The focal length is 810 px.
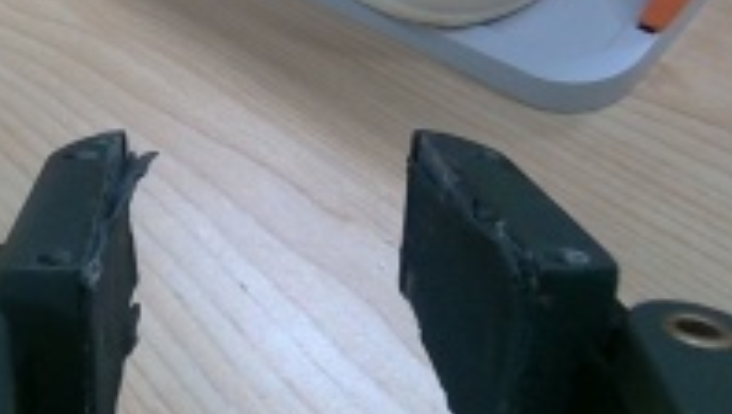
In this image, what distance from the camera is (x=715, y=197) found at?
224 mm

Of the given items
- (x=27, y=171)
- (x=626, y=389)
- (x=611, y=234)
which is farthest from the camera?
(x=27, y=171)

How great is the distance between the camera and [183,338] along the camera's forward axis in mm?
208

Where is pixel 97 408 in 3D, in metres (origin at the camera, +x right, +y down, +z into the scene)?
(-0.025, 0.019, 0.074)

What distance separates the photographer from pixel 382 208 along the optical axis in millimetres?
227

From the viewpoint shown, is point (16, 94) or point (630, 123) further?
point (16, 94)

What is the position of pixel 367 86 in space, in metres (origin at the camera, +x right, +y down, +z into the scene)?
(0.000, -0.037, 0.252)

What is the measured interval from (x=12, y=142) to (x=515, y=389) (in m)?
0.216

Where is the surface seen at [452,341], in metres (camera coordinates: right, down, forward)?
(0.009, 0.015, 0.094)

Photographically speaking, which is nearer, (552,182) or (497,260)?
(497,260)

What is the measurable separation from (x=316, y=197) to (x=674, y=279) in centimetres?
9.1

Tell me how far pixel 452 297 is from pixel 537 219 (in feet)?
0.046

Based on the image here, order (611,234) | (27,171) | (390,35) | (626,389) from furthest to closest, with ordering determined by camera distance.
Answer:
(390,35) → (27,171) → (611,234) → (626,389)

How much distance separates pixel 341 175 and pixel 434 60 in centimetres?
5.1

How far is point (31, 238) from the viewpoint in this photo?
0.074m

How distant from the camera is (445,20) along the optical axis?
240mm

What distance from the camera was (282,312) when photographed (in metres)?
0.211

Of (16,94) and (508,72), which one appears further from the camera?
(16,94)

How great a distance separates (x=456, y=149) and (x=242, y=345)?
12.1 cm

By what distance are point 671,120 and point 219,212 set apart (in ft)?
0.415

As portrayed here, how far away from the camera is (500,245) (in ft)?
0.266

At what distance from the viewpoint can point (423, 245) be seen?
102mm

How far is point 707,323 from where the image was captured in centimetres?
7.8
